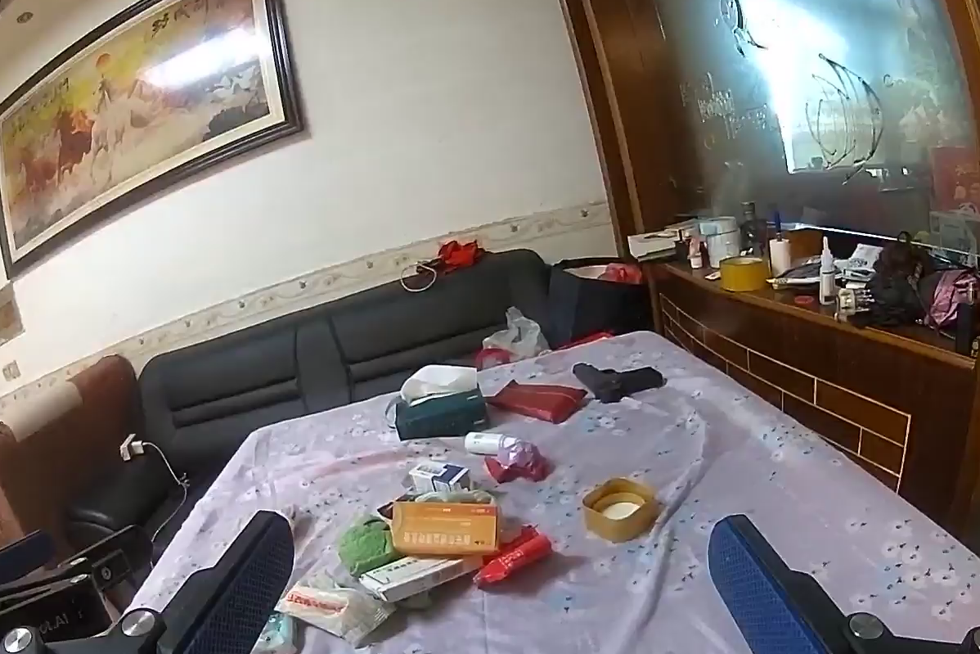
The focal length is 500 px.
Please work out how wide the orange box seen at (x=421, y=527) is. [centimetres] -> 5.2cm
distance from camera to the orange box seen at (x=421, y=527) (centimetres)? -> 47.5cm
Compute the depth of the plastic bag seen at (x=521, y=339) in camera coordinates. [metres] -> 1.702m
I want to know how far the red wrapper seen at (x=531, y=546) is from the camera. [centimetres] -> 45.0cm
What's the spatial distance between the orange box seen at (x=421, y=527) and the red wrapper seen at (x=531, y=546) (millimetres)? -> 110mm
